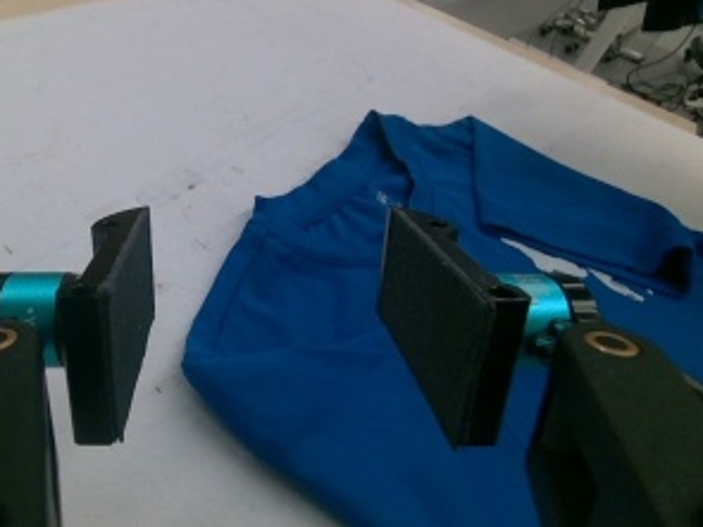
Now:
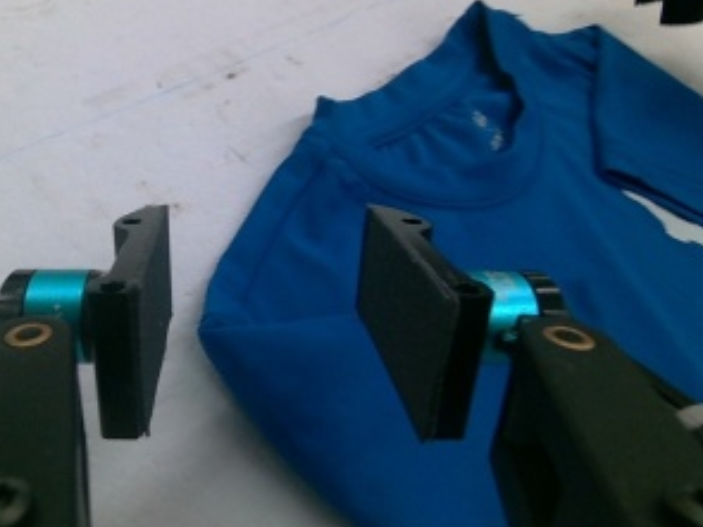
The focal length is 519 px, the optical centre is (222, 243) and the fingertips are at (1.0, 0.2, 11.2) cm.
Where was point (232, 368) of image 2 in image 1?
[213, 393]
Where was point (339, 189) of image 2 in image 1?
[277, 261]
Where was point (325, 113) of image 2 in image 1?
[261, 207]
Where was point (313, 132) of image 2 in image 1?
[253, 222]
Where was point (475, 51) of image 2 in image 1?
[377, 146]
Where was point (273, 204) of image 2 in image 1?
[229, 276]
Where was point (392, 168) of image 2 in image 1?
[316, 241]
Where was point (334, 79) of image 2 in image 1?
[269, 180]
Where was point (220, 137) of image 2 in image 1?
[186, 233]
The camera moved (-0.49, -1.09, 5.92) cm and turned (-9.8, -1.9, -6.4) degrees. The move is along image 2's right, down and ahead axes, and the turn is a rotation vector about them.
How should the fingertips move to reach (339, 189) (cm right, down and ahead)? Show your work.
Match in image 1: (277, 261)
Lens distortion: small
With the camera's turn undone = (277, 261) rotated by (9.8, 1.9, 6.4) degrees = (298, 179)
Shift in x = 298 - 339 = -41 px
Pixels from centre = 298 - 222 = 76 px
Depth = (focal length × move right - pixels from centre × move ahead) / shift = (519 × (-0.49) - 76 × 5.92) / (-41) = (-254.31 - 449.92) / (-41) = -704.23 / (-41) = 17.2 cm
Right of the camera = (x - centre x) × depth / focal length = (339 - 222) × 17.2 / 519 = 3.9 cm
Down from the camera = (y - centre y) × depth / focal length = (189 - 243) × 17.2 / 519 = -1.8 cm
Offset = (right, down, depth) - fingertips = (3.9, -1.8, 17.2) - (1.0, 0.2, 11.2) = (2.9, -2.0, 6.0) cm
Between the fingers? no
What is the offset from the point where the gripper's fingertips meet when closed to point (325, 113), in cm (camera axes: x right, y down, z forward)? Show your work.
Match in image 1: (261, 207)
Lens distortion: small
With the camera's turn undone = (261, 207) rotated by (9.8, 1.9, 6.4) degrees = (289, 122)
Shift in x = 289 - 325 = -36 px
Pixels from centre = 289 - 222 = 67 px
Depth = (focal length × move right - pixels from centre × move ahead) / shift = (519 × (-0.49) - 67 × 5.92) / (-36) = (-254.31 - 396.64) / (-36) = -650.95 / (-36) = 18.1 cm
Right of the camera = (x - centre x) × depth / focal length = (325 - 222) × 18.1 / 519 = 3.6 cm
Down from the camera = (y - centre y) × depth / focal length = (113 - 243) × 18.1 / 519 = -4.5 cm
Offset = (right, down, depth) - fingertips = (3.6, -4.5, 18.1) - (1.0, 0.2, 11.2) = (2.6, -4.7, 6.9) cm
Between the fingers? no
